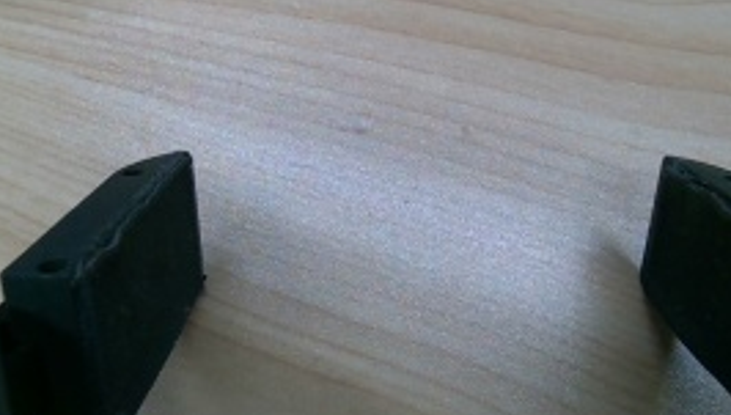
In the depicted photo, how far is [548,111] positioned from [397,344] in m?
0.055

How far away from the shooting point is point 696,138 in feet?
0.373

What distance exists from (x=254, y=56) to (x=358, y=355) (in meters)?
0.064

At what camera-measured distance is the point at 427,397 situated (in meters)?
0.095

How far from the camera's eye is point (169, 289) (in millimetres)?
75

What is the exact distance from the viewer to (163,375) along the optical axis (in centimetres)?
9.6

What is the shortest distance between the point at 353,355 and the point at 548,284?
35 mm

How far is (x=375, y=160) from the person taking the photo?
113 millimetres

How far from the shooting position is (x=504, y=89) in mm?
119

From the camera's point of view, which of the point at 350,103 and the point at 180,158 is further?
the point at 350,103

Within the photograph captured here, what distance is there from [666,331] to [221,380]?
0.073 m

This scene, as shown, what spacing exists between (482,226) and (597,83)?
0.041 m

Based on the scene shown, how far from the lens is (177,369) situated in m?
0.097

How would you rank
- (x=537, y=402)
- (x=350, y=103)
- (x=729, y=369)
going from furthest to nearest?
(x=350, y=103) > (x=537, y=402) > (x=729, y=369)

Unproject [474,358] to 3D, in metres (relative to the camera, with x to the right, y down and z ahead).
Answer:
(0.018, 0.024, 0.098)

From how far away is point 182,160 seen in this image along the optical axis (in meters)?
0.084

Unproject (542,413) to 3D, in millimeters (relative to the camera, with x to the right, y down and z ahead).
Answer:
(27, 32, 94)

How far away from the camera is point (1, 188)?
4.37 inches

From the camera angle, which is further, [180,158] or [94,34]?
[94,34]

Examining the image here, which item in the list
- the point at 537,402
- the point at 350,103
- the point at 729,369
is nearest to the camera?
the point at 729,369

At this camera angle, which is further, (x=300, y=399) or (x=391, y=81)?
(x=391, y=81)

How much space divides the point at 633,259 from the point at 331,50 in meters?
0.071

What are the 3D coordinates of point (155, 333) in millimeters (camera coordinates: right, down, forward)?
(-24, 15, 71)
